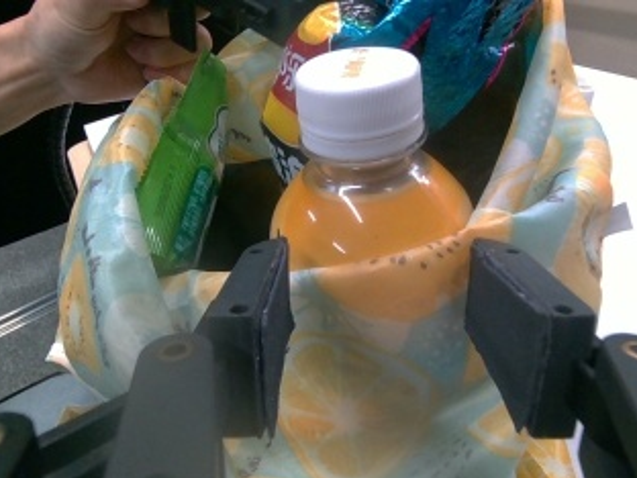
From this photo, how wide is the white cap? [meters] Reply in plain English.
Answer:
That'd be about 0.026 m.
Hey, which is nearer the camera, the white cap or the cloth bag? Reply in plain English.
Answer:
the white cap
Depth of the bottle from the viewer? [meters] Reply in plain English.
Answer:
Its depth is about 0.100 m.
